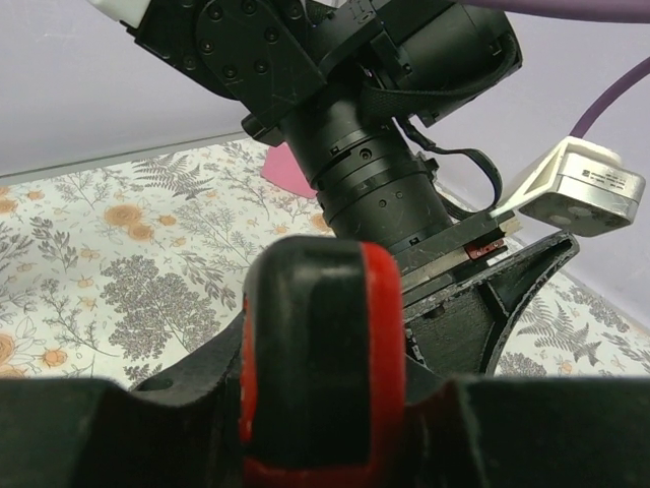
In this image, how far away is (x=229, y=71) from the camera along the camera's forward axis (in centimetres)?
19.2

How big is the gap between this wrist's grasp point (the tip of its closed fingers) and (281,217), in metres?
0.46

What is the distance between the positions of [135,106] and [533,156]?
0.62 metres

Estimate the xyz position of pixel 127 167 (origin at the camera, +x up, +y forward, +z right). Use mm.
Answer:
(112, 625, -289)

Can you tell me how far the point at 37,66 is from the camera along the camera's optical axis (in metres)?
0.58

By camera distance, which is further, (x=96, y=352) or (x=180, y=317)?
(x=180, y=317)

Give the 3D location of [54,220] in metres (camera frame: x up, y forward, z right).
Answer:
(0.029, 0.514, -0.329)

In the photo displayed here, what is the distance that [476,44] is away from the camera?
199mm

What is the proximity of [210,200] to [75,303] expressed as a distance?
229mm

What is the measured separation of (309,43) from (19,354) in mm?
375

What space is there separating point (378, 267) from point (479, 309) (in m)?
0.13

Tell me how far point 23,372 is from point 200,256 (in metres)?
0.21

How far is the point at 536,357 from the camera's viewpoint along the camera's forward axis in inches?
19.71

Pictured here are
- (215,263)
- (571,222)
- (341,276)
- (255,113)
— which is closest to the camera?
(341,276)

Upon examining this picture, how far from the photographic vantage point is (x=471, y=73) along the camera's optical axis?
206 mm

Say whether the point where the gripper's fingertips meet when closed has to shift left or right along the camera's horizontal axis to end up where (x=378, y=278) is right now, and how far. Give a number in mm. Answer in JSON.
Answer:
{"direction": "right", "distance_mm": 17}

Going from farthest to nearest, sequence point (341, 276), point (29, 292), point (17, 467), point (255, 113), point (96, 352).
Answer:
point (29, 292)
point (96, 352)
point (255, 113)
point (341, 276)
point (17, 467)

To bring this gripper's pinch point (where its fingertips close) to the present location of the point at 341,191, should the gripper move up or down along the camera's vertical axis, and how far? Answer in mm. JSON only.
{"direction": "up", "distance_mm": 46}

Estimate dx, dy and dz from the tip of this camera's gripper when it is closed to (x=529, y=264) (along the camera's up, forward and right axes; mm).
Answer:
(11, 33, 92)

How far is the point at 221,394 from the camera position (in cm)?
7.0

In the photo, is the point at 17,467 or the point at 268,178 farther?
the point at 268,178

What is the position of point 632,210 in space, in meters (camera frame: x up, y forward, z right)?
(0.015, 0.207, 0.140)

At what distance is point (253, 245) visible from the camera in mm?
549

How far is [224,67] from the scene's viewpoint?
0.19 m

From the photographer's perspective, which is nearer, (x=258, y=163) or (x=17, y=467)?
(x=17, y=467)

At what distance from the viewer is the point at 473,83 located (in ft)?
0.69

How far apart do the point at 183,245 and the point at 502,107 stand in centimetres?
49.8
